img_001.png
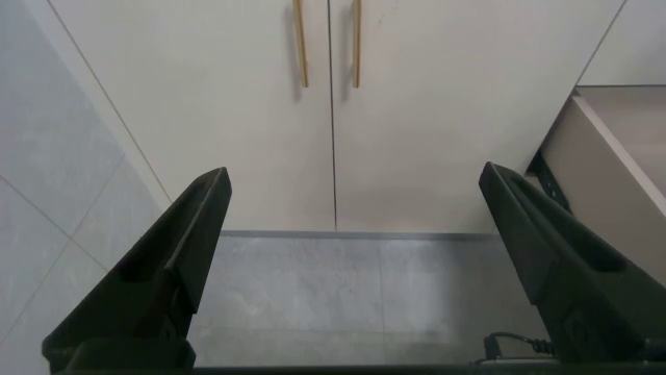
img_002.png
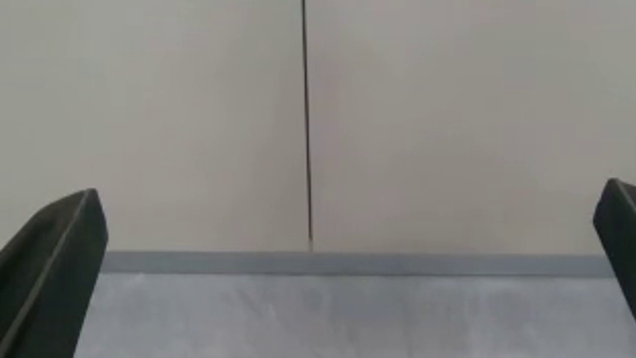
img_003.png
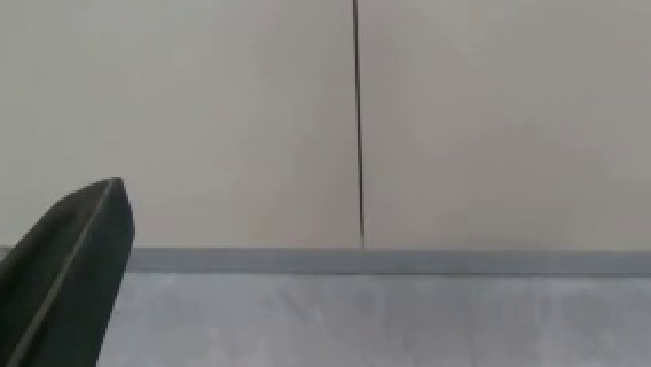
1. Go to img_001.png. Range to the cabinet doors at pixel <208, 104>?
approx. 59.0 cm
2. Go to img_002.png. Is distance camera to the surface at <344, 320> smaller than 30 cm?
no
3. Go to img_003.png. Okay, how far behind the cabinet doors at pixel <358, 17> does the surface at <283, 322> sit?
approx. 24.6 cm
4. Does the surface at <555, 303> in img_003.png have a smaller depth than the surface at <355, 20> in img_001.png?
no
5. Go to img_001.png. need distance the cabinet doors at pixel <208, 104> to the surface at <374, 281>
approx. 58.9 cm
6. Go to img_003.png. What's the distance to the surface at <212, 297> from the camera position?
approx. 85.4 cm
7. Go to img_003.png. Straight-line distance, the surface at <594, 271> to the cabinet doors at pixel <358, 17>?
approx. 46.1 cm
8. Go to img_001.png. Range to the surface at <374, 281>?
approx. 89.3 cm
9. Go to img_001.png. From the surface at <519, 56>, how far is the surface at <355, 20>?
approx. 26.4 cm
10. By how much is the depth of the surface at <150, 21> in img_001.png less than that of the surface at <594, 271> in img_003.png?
37.6 cm
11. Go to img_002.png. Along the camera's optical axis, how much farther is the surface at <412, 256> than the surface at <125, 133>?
approx. 20.7 cm
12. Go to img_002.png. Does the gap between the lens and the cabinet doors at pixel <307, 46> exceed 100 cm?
no
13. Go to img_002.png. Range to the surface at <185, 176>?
approx. 69.5 cm
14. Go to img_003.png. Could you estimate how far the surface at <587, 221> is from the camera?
approx. 74.0 cm
